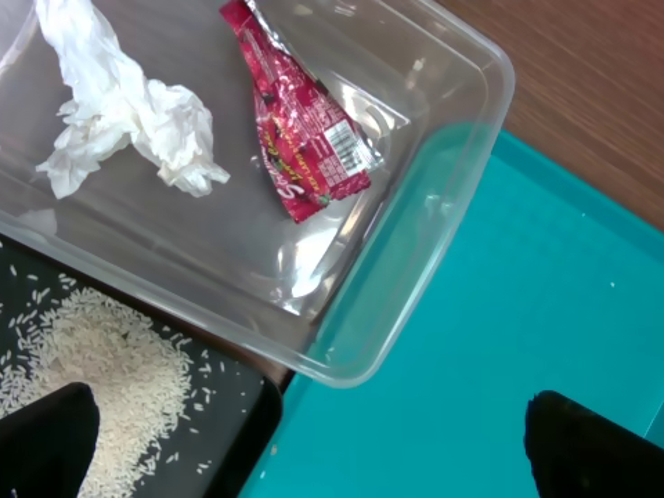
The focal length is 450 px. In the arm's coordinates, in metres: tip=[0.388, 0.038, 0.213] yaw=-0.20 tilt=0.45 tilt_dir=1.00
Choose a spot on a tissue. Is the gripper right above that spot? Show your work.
Tissue: pixel (133, 118)
Going straight down, the gripper lands at: (257, 286)
Offset right in the picture ≈ -0.071 m
Offset up in the picture ≈ 0.100 m
Picture right, in the arm's axes = (cos(yaw), sin(yaw)) = (cos(-0.20), sin(-0.20)) = (0.980, -0.199)
Picture up, in the arm's axes = (-sin(yaw), cos(yaw)) = (0.199, 0.980)
Move = offset right · picture right + offset up · picture up = -0.071 · (0.980, -0.199) + 0.100 · (0.199, 0.980) = (-0.050, 0.112) m
Goal = tip + move = (0.388, 0.038) + (-0.050, 0.112) = (0.338, 0.150) m
Length of the move = √((-0.050)² + 0.112²) = 0.123 m
Lined up (within 0.02 m)? 0.123 ≥ 0.02, so no
